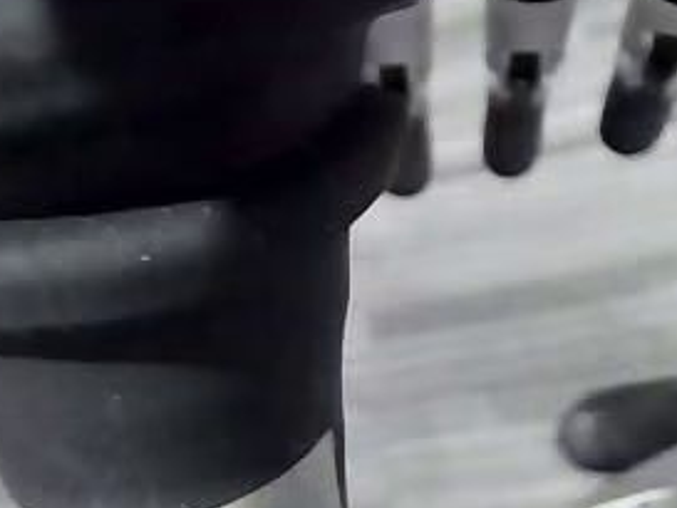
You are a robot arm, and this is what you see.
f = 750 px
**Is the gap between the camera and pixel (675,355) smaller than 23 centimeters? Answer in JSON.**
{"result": false}

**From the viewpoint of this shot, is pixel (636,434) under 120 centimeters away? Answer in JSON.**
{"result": true}

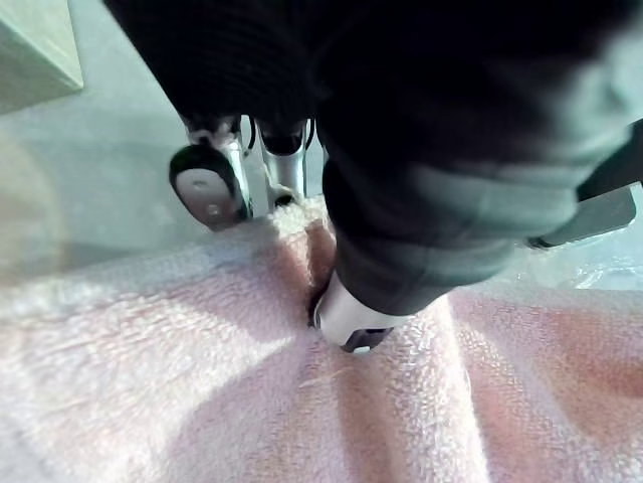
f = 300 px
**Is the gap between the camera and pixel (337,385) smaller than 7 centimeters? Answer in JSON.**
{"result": false}

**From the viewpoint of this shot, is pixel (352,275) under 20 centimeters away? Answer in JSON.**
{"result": true}

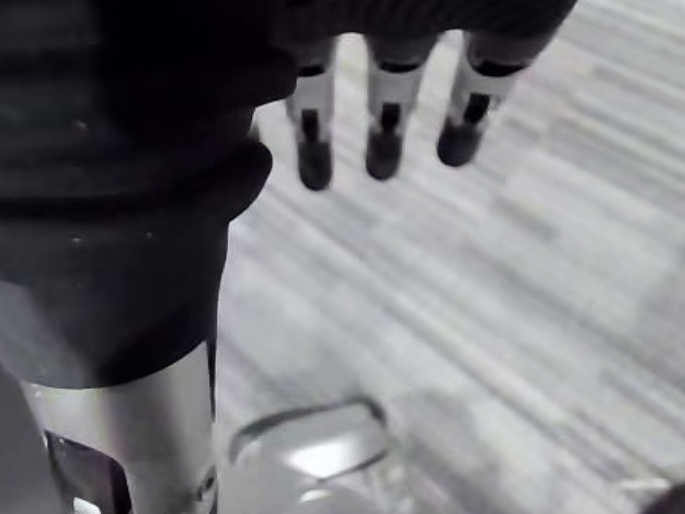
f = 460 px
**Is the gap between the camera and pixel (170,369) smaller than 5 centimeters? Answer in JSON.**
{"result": false}

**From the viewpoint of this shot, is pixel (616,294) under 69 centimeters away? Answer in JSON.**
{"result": true}

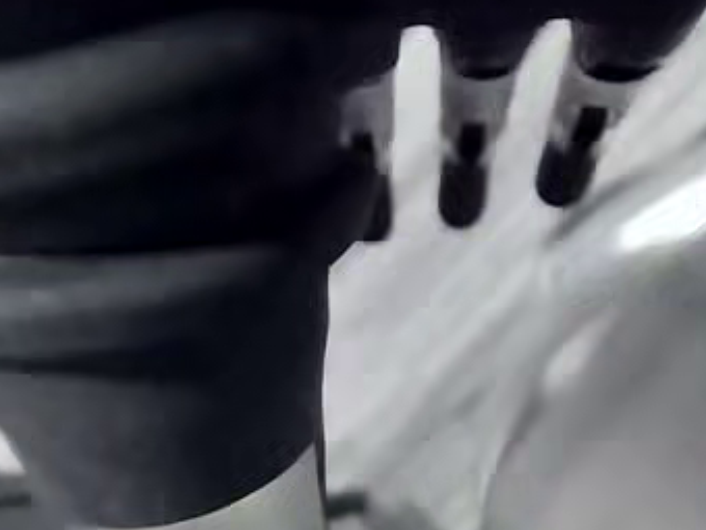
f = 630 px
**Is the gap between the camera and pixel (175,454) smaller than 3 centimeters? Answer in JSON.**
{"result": false}

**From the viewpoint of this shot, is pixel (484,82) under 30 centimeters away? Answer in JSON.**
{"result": true}

